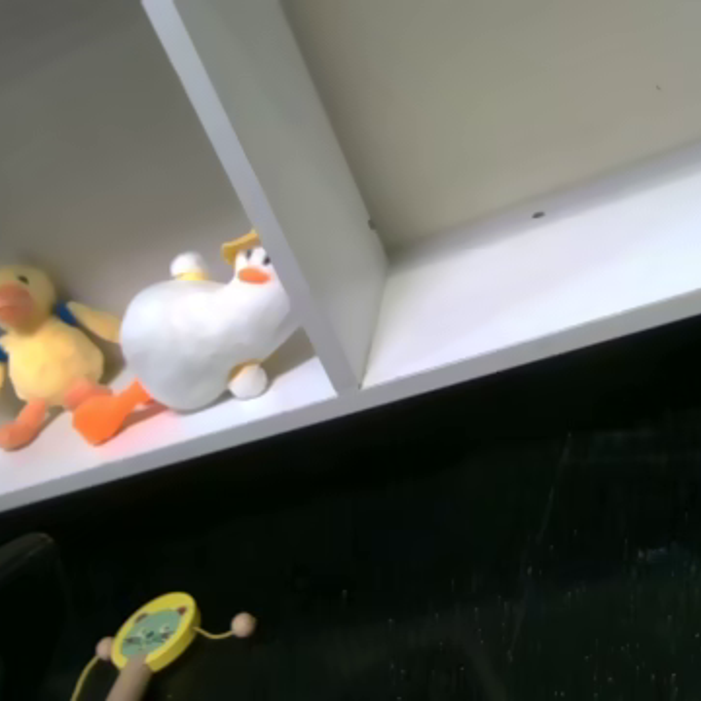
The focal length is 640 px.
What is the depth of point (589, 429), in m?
0.36
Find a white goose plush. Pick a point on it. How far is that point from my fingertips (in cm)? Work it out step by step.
Where the fingertips would meet: at (371, 582), depth ≈ 9.7 cm
White goose plush: at (205, 328), depth ≈ 34.4 cm
Ahead = object depth − fingertip depth = 34.4 − 9.7 = 24.7 cm
Right of the fingertips ≈ -8.8 cm
Down from the fingertips ≈ -5.0 cm
Total distance = √(ahead² + right² + down²) = √(24.7² + (-8.8)² + (-5.0)²) = 26.7 cm
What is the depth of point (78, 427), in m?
0.39
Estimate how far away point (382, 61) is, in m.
0.42
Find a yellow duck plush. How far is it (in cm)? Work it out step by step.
Position in the image: (45, 353)
Edge pixels: (41, 427), (50, 279)
Size in pixels = √((50 − 41)² + (427 − 279)²) = 148 px
Physical size ≈ 10.7 cm
Depth = focal length × physical size / size in pixels = 640 × 10.7 / 148 = 46.3 cm
